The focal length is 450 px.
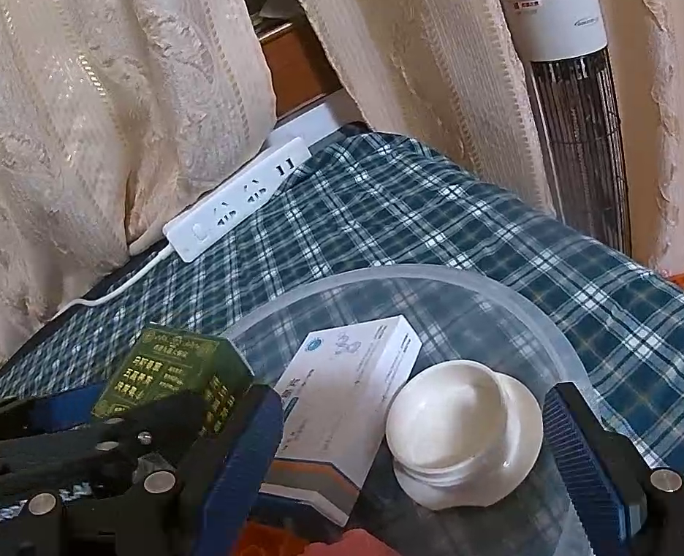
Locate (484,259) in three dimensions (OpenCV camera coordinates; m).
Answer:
(0.083, -0.011, 0.252)

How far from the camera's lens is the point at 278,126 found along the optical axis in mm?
554

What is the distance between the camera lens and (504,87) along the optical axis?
43.3 cm

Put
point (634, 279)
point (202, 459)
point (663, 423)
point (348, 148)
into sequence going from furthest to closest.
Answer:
point (348, 148)
point (634, 279)
point (663, 423)
point (202, 459)

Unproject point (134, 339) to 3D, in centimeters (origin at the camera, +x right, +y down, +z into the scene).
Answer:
(-19.7, 5.7, 39.2)

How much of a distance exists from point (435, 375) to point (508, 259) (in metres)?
0.102

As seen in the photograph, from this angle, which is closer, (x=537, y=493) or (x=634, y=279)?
(x=537, y=493)

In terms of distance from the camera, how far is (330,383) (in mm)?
196

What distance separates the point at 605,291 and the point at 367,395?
124mm

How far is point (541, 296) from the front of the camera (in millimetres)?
211

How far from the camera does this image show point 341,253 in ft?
1.097

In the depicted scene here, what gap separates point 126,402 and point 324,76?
485 millimetres

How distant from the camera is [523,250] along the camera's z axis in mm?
241

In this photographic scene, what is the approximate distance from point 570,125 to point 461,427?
47.9 centimetres

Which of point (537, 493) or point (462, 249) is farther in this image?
point (462, 249)

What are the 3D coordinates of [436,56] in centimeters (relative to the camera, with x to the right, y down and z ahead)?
(10.0, -25.1, 45.7)

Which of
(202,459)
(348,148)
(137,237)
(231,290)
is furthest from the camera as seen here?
(137,237)

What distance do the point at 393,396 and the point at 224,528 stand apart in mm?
115

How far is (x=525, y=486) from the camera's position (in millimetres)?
146

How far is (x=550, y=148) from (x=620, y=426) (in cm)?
45.6

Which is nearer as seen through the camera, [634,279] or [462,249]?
[634,279]

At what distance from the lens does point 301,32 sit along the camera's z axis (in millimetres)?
509

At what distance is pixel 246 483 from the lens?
8.6 cm
